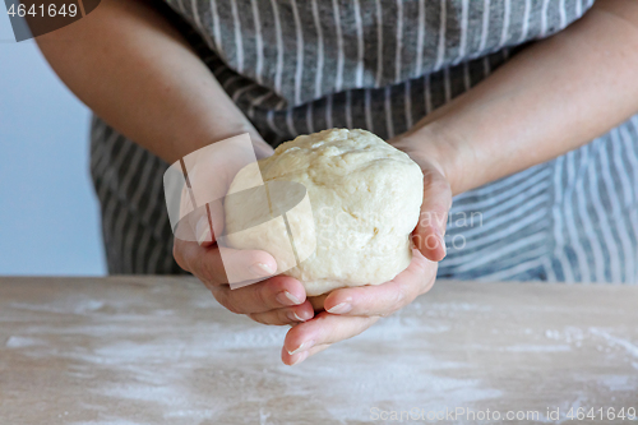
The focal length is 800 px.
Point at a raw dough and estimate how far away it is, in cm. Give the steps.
Position in the image: (340, 208)
Endpoints: (225, 213), (419, 206)
Size in the image = sqrt((419 - 225)**2 + (213 - 206)**2) = 194 px
True size ~ 13.5 cm
Depth = focal length * true size / size in the image = 800 * 13.5 / 194 = 55.7 cm
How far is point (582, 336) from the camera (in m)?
0.701
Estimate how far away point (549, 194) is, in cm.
80.3
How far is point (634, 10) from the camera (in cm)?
70.2
